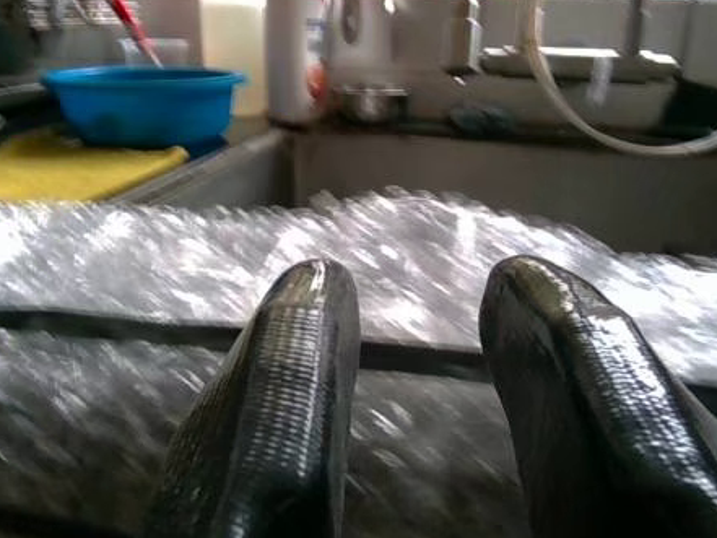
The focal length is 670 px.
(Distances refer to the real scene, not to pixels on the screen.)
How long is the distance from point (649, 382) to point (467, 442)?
10.0 centimetres

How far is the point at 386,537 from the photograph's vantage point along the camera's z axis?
0.161 metres

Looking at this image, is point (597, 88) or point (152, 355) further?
point (597, 88)

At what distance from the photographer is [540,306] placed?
0.080m

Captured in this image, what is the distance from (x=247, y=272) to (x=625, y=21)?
0.526 metres

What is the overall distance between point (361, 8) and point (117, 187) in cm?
36.1

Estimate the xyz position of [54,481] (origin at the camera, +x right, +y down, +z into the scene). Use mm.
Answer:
(-85, 59, 187)

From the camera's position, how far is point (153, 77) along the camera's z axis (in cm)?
64.0

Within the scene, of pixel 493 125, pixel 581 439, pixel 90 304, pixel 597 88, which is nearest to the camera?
pixel 581 439

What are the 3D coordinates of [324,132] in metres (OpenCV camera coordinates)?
(-0.035, -0.142, 0.675)

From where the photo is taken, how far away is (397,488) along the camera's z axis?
0.160 meters

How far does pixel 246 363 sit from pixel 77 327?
152 millimetres

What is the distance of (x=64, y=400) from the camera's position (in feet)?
0.611

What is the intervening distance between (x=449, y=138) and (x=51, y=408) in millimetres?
520

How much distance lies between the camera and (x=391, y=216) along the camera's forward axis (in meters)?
0.224

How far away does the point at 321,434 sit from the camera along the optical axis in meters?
0.063

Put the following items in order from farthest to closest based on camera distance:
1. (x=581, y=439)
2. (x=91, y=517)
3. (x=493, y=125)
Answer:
(x=493, y=125) > (x=91, y=517) > (x=581, y=439)

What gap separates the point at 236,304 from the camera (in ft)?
0.657

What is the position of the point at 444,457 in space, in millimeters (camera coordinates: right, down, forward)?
(21, 45, 159)

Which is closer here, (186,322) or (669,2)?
(186,322)

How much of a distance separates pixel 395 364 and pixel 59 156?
1.370 feet

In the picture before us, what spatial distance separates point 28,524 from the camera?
19.4 centimetres

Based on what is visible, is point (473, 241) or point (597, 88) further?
point (597, 88)
